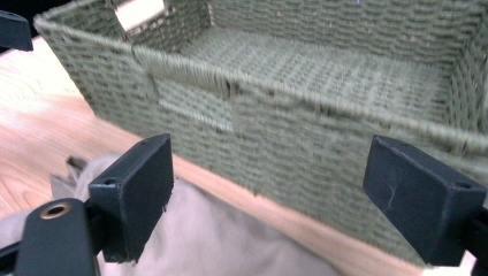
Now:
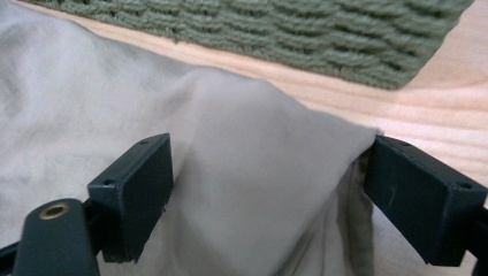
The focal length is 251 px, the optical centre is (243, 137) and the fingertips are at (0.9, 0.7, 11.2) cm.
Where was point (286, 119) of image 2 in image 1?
out of view
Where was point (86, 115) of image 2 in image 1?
[202, 264]
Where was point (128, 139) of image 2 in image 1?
out of view
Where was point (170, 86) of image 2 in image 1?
[262, 253]
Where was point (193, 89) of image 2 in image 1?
[277, 257]
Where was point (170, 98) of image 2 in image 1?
[261, 263]
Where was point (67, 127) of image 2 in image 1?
[189, 269]
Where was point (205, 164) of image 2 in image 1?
out of view
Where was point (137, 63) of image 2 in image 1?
[236, 227]
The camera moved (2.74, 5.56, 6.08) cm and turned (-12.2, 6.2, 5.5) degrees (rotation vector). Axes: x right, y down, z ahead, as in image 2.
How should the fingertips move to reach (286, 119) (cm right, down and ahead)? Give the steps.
In image 1: out of view, so can't triangulate
Depth by eye: about 10.1 cm
Right of the camera = (x - centre x) * depth / focal length = (286 - 243) * 10.1 / 251 = 1.7 cm
Down from the camera = (y - centre y) * depth / focal length = (119 - 137) * 10.1 / 251 = -0.7 cm
Offset = (right, down, depth) - fingertips = (1.7, -0.7, 10.1) - (0.9, 0.7, 11.2) = (0.8, -1.4, -1.1) cm
Would closing now pinch that exact spot? maybe
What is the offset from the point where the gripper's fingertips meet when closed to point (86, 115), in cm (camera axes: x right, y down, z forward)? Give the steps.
In image 1: (202, 264)
Lens distortion: small
With the camera's turn undone = (202, 264) rotated by (12.2, -6.2, -5.5) degrees = (187, 209)
Shift in x = 187 - 86 = 101 px
Pixels from centre = 187 - 243 = -56 px
Depth = (focal length * move right - pixels from centre * move ahead) / shift = (251 * 2.74 - (-56) * 6.08) / 101 = (687.74 - (-340.48)) / 101 = 1028.22 / 101 = 10.2 cm
Right of the camera = (x - centre x) * depth / focal length = (86 - 243) * 10.2 / 251 = -6.4 cm
Down from the camera = (y - centre y) * depth / focal length = (115 - 137) * 10.2 / 251 = -0.9 cm
Offset = (right, down, depth) - fingertips = (-6.4, -0.9, 10.2) - (0.9, 0.7, 11.2) = (-7.3, -1.6, -1.0) cm
Would closing now pinch that exact spot? no
